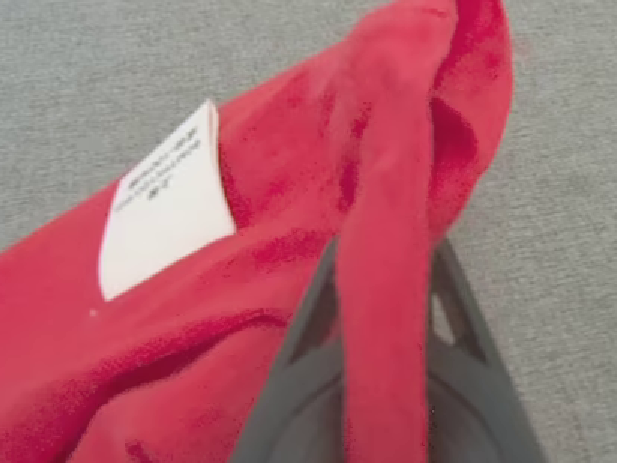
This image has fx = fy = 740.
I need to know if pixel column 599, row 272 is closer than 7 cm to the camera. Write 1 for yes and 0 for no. 0
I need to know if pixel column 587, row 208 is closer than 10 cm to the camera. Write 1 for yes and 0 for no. 0
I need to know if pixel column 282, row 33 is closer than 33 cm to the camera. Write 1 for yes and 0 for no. 1
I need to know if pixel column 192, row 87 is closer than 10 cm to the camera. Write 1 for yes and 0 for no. 0
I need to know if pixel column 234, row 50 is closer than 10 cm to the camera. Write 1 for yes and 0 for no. 0
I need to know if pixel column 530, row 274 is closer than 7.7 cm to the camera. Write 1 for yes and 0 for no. 0
